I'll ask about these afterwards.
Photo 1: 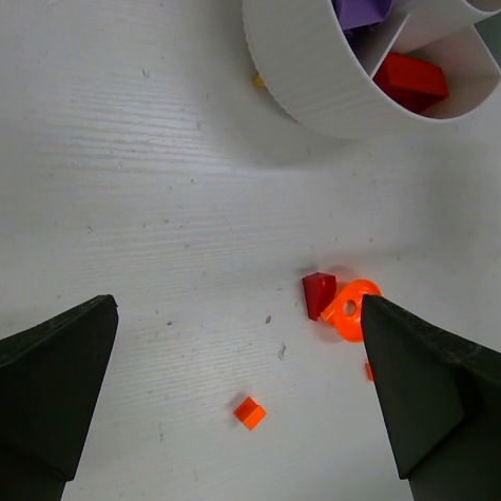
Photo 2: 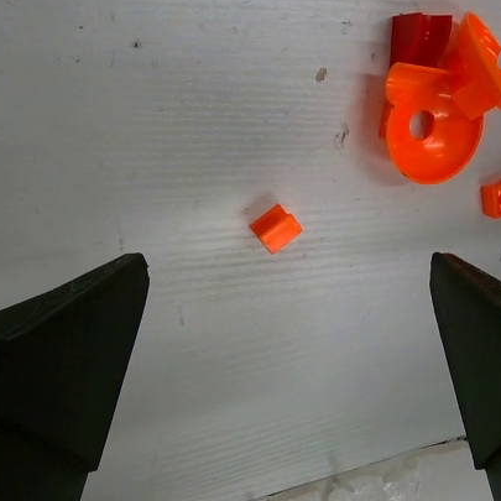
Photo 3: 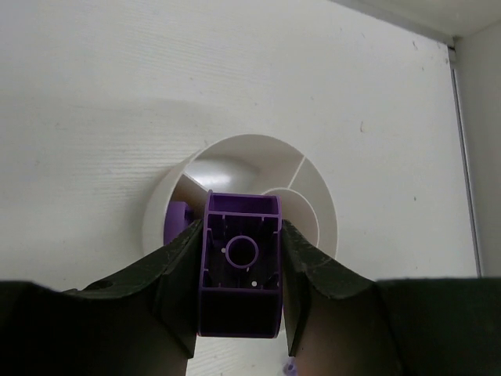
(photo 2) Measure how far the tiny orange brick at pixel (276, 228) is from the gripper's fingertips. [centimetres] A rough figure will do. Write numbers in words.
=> Four centimetres.
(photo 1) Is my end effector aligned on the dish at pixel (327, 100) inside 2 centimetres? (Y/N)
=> N.
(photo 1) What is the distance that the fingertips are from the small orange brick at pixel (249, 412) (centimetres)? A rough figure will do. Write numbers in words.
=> Fifteen centimetres.
